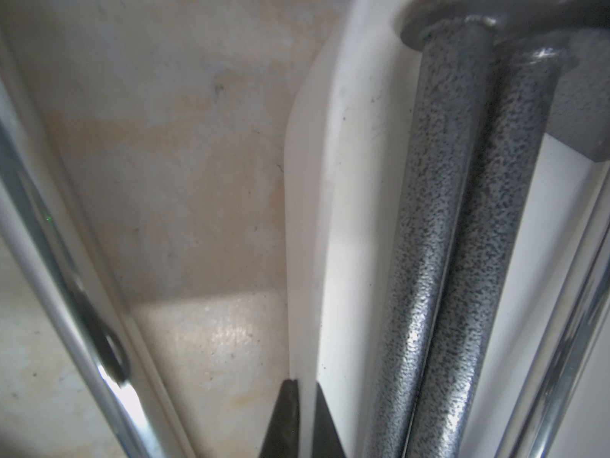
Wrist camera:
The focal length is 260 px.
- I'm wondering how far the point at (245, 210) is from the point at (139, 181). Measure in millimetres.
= 43
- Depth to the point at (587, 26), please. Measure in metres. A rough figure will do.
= 0.07
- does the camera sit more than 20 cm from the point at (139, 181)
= No.
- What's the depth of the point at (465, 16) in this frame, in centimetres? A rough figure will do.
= 8
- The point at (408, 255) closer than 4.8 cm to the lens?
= No.
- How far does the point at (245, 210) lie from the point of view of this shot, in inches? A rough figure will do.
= 5
